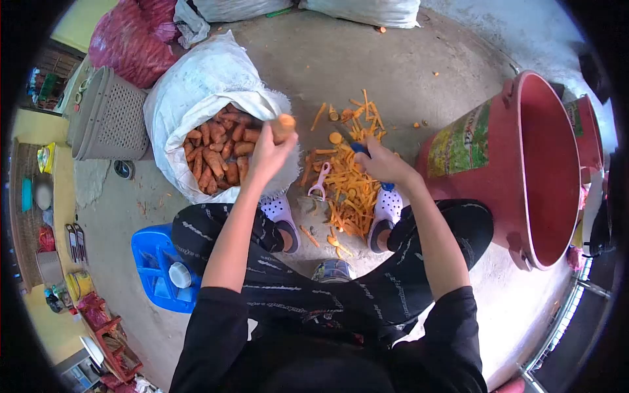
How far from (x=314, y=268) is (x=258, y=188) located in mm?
514

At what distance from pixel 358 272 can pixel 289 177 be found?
440 millimetres

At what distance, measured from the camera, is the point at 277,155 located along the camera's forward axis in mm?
363

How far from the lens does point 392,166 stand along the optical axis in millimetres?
323

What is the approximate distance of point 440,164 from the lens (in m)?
0.484

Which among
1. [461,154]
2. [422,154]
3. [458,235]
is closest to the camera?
[458,235]

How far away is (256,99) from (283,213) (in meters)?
0.391

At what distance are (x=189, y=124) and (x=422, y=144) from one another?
0.827 m

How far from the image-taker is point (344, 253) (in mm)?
735

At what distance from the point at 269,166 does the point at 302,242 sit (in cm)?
45.7

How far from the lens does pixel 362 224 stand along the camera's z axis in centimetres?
72.0

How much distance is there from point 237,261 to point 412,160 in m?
0.684

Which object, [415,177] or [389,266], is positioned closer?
[415,177]

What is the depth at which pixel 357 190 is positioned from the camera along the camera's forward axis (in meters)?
0.709

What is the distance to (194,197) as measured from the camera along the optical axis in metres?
0.596

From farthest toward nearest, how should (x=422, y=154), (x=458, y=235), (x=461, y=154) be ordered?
(x=422, y=154) > (x=461, y=154) > (x=458, y=235)

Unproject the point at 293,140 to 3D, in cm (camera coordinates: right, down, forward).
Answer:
(-4.3, -10.9, 37.4)

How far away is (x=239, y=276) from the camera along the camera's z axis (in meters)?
0.296

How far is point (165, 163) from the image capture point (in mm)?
639

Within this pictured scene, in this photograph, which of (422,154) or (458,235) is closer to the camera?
(458,235)

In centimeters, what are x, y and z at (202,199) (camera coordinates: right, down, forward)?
(-38.9, 0.6, 61.6)

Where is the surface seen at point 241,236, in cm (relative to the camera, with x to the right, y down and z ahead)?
(-12.0, 6.3, 30.7)
